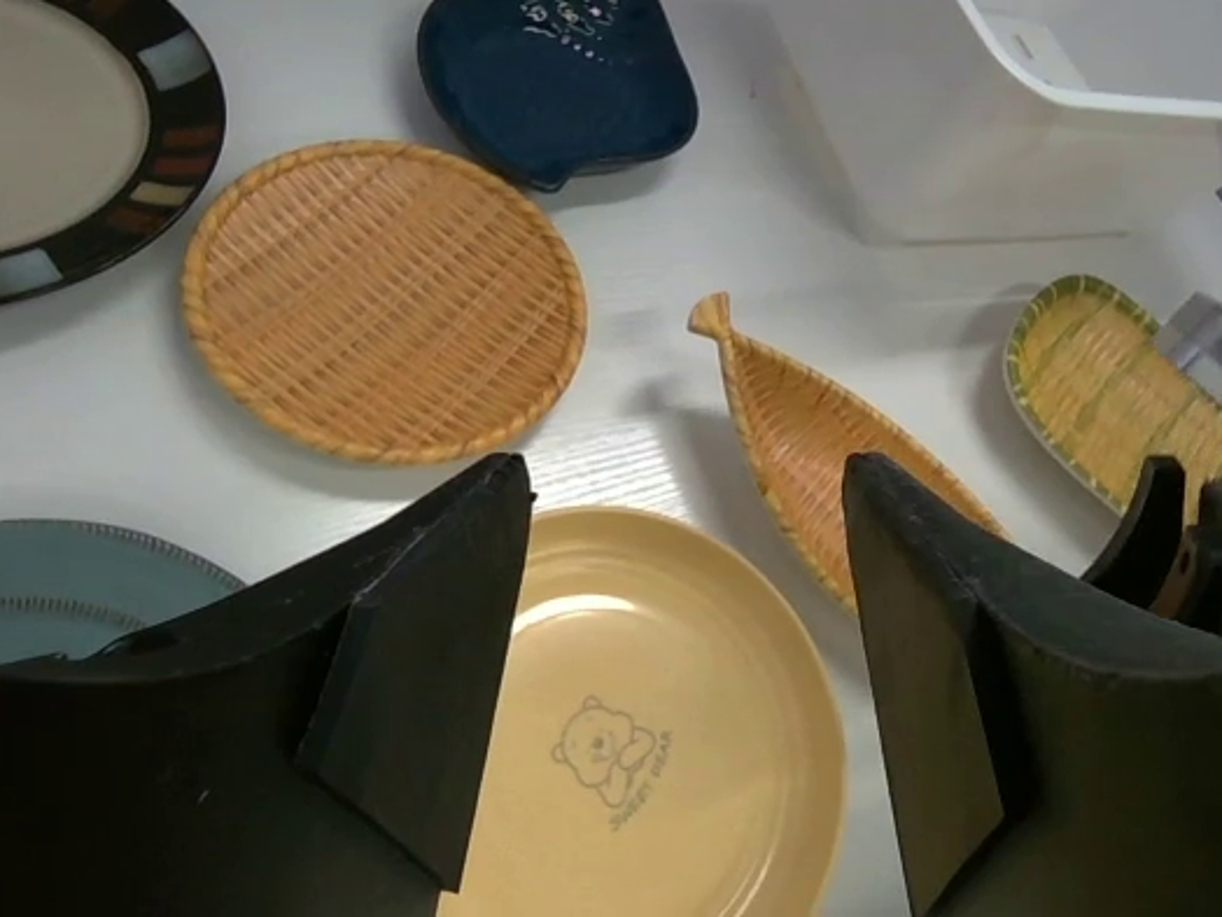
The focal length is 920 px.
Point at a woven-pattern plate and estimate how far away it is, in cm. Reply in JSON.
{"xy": [381, 299], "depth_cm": 42.5}
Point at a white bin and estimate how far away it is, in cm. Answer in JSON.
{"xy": [1034, 43], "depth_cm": 76.8}
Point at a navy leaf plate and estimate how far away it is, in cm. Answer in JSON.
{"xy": [553, 71], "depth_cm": 53.0}
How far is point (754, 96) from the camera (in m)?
0.619
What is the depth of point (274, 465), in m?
0.376
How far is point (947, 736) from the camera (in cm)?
8.4
